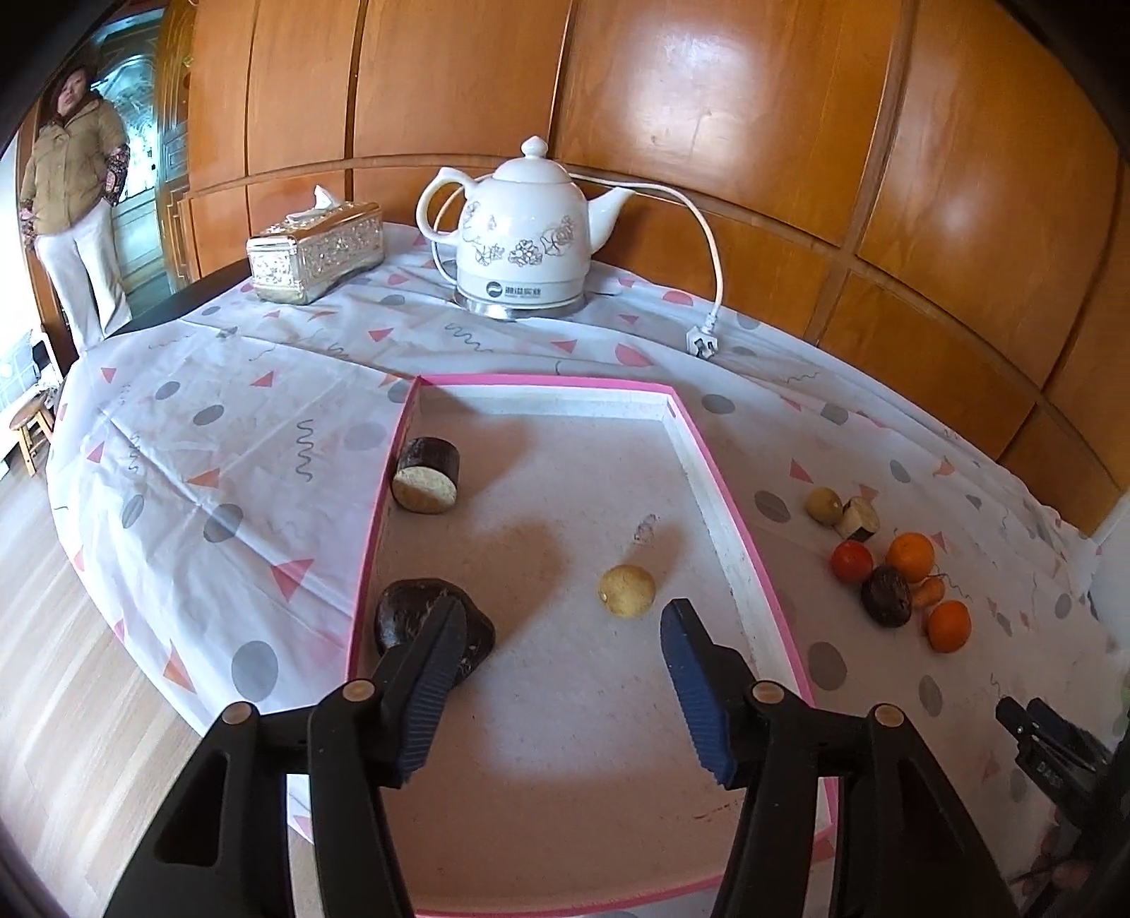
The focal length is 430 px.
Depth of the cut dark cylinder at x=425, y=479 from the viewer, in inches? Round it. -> That's 8 inches.
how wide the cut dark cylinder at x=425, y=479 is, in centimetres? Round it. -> Roughly 3 centimetres.
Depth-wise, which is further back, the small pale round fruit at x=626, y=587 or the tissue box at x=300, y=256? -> The tissue box, it's more distant.
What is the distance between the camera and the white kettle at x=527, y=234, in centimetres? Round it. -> 36 centimetres or so.
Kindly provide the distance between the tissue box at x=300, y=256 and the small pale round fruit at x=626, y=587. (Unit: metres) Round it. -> Roughly 0.50 metres.
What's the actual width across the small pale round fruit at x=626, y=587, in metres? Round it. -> Approximately 0.03 metres.
